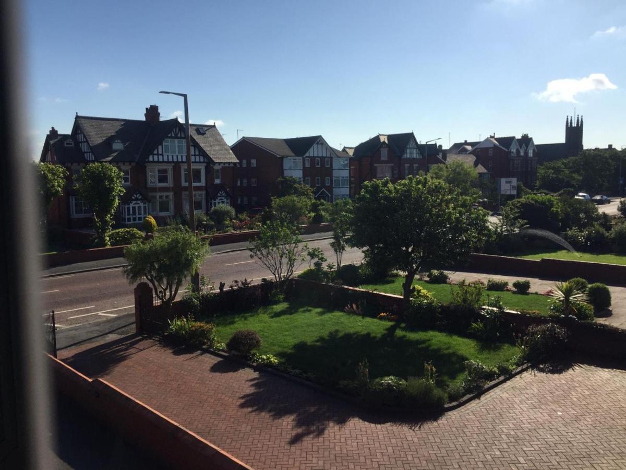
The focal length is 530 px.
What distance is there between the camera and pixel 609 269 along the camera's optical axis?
24594 millimetres

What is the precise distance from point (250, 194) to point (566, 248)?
42225mm

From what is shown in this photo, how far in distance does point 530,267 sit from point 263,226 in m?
14.4

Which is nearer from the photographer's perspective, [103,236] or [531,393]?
[531,393]

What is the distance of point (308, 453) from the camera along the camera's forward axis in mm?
9719

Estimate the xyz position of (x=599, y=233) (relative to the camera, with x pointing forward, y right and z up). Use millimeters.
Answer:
(33000, 17698, 81)

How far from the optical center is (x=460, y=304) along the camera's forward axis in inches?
699

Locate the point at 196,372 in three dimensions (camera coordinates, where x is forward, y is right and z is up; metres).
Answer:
(14.27, -3.10, -3.65)

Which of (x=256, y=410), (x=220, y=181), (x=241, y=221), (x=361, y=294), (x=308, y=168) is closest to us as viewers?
(x=256, y=410)

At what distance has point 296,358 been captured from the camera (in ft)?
48.3

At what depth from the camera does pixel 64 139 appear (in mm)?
45531

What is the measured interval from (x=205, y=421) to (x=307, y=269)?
45.3ft

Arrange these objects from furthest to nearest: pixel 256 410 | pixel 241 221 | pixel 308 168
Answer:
pixel 308 168
pixel 241 221
pixel 256 410

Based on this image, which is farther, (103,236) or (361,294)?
(103,236)

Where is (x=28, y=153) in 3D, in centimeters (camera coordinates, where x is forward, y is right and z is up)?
(485, -258, 74)

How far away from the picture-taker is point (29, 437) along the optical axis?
481cm

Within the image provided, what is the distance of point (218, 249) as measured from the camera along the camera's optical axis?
36812mm

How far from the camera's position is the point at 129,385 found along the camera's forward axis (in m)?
13.4

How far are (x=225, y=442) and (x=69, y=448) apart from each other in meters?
3.09

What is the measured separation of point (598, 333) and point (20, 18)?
48.9 ft

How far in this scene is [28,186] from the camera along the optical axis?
4668 millimetres

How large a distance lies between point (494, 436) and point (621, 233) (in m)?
26.6

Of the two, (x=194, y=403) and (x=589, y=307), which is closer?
(x=194, y=403)
